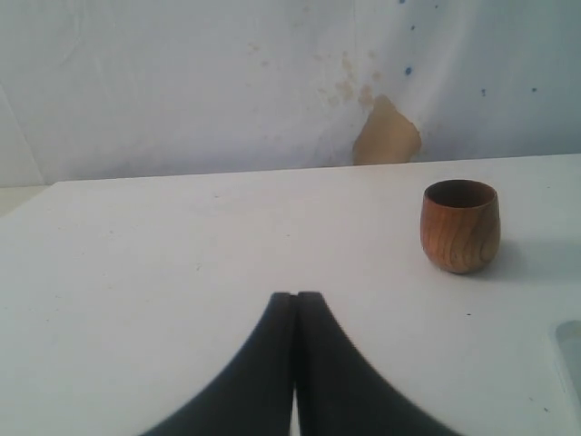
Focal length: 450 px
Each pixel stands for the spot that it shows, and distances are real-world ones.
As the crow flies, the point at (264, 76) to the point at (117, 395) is 531 mm.
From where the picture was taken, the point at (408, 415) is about 65 mm away.
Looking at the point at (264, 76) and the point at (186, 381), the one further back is the point at (264, 76).
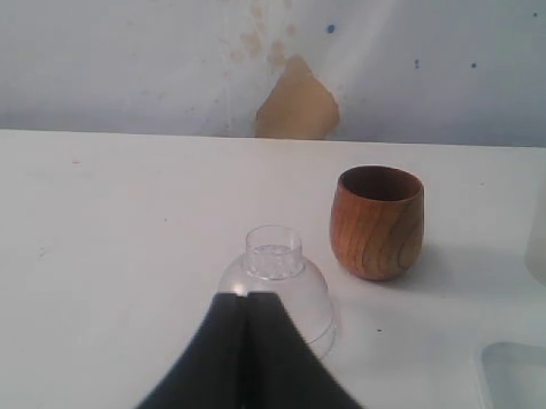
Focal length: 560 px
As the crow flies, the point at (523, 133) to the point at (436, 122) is 118 mm.
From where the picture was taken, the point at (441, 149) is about 739 mm away.
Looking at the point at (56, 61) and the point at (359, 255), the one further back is the point at (56, 61).
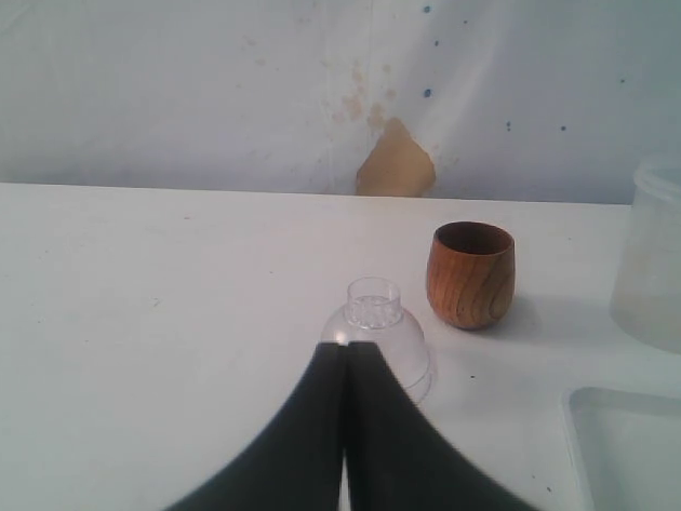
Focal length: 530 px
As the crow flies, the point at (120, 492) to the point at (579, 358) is 347 mm.
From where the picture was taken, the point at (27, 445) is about 363 mm away.
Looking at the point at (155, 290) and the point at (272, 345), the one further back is the point at (155, 290).
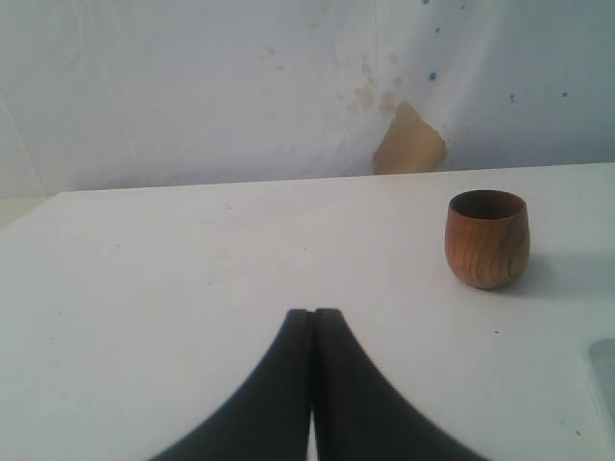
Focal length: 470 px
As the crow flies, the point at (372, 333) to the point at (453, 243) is 114 mm.
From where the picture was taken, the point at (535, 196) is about 621 mm away.
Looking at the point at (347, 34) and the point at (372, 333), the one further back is the point at (347, 34).
